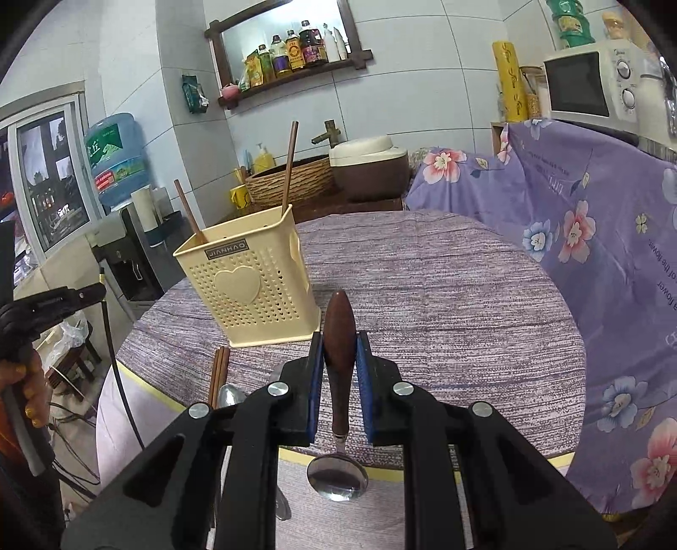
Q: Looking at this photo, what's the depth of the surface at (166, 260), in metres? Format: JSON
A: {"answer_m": 0.930}
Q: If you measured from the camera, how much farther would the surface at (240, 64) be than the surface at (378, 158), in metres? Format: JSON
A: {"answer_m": 0.251}
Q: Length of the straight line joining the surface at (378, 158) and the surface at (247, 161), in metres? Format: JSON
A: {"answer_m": 0.822}
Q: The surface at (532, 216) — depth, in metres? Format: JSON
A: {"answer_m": 0.665}
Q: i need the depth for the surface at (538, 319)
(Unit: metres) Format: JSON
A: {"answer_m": 0.241}
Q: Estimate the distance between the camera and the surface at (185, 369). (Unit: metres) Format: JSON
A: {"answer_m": 0.305}
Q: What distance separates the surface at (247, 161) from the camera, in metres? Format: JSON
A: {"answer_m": 1.194}
